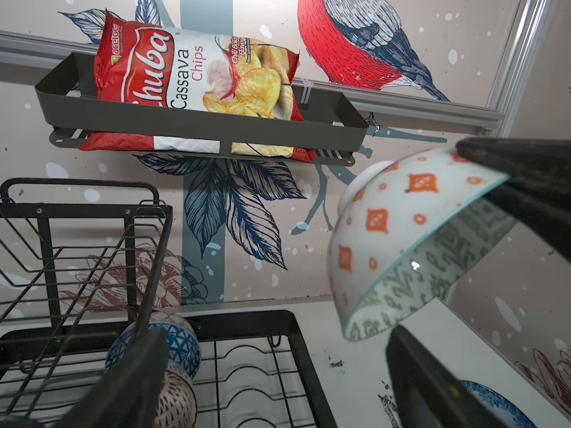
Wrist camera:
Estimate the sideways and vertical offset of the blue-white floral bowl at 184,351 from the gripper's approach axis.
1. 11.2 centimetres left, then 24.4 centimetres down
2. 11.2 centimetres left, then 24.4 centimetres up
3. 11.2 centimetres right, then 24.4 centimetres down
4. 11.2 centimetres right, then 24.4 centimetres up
1. 11.2 centimetres left, then 24.4 centimetres down
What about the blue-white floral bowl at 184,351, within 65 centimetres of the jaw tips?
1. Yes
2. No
1. Yes
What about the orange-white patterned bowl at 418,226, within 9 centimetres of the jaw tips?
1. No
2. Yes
2. Yes
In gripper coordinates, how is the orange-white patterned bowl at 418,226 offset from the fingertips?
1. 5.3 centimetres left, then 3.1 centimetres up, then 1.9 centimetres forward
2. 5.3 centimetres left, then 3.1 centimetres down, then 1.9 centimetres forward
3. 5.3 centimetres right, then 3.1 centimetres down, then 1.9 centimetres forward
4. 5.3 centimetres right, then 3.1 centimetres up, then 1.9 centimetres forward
4. 5.3 centimetres right, then 3.1 centimetres up, then 1.9 centimetres forward
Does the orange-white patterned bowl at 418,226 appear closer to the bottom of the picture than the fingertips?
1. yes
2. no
2. no
